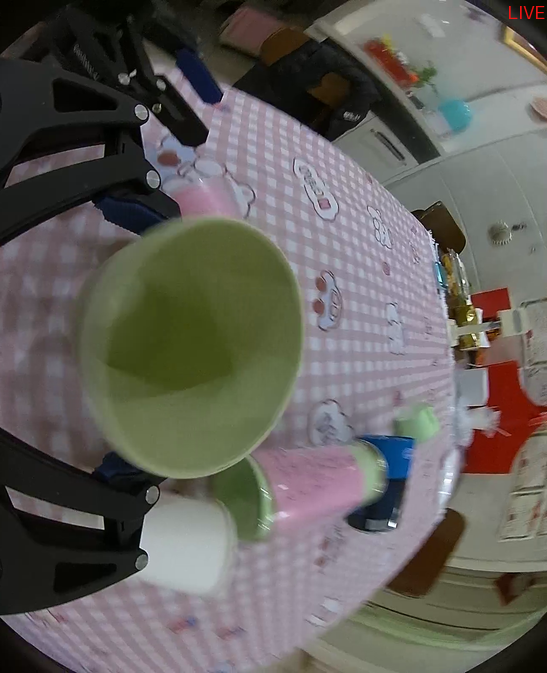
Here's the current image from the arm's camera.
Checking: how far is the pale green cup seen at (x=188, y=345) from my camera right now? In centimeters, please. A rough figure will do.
13 centimeters
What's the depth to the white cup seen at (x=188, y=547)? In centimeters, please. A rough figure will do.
9 centimeters
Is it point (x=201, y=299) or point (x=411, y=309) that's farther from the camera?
point (x=411, y=309)
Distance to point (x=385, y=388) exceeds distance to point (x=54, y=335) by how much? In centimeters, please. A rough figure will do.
20 centimeters
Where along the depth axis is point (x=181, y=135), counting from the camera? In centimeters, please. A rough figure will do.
11 centimeters
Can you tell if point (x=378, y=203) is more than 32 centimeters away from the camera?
yes
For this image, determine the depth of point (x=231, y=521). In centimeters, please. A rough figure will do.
11 centimeters
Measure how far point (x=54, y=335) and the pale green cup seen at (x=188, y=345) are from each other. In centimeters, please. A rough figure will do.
9 centimeters
